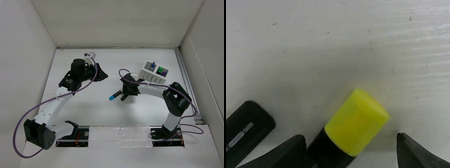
[request] What lateral offset do the fingertips have to make up to be aligned with the yellow-capped marker at <355, 121>?
[reply] right 0.3 cm
